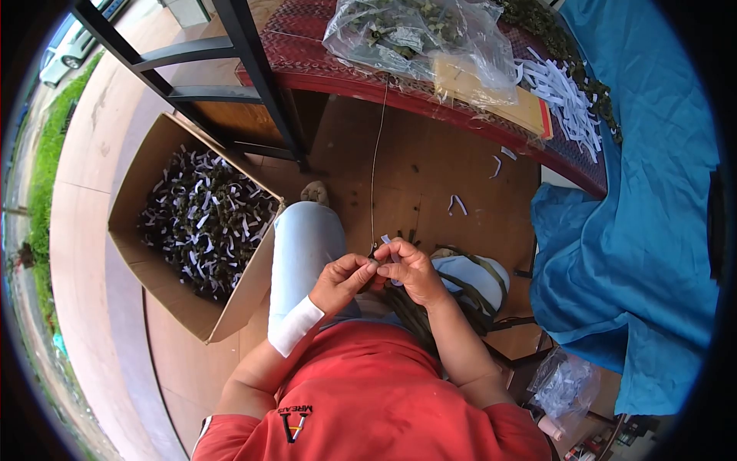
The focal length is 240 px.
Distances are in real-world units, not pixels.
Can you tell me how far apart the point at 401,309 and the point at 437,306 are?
15.7 centimetres

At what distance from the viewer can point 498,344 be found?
3.141ft

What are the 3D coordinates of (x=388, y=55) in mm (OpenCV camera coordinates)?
(36, -252, 285)

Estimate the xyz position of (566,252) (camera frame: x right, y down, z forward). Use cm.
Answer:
(63.5, 8.6, 54.3)

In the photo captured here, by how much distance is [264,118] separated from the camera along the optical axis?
47.1cm

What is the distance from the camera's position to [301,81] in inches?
12.23

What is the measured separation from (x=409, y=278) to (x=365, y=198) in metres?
0.53

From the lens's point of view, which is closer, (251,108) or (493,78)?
(493,78)

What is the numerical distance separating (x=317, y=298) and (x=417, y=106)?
1.068 ft

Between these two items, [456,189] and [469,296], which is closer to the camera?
[469,296]

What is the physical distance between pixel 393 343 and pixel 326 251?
0.19 meters

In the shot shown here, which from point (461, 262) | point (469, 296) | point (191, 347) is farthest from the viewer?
point (191, 347)

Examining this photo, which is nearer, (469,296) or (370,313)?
(469,296)

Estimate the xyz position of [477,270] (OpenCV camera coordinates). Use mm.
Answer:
(230, 93, 441)

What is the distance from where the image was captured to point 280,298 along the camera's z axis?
398 millimetres

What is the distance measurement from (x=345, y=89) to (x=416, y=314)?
43.7 centimetres

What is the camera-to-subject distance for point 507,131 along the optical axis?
32.3cm

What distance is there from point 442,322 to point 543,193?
67.8 centimetres

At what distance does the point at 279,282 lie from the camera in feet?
1.30

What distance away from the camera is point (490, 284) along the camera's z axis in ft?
1.35

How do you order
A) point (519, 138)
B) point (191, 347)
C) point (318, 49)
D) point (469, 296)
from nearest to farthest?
1. point (318, 49)
2. point (519, 138)
3. point (469, 296)
4. point (191, 347)

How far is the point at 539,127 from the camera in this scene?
314mm

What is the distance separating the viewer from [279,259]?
1.278 ft
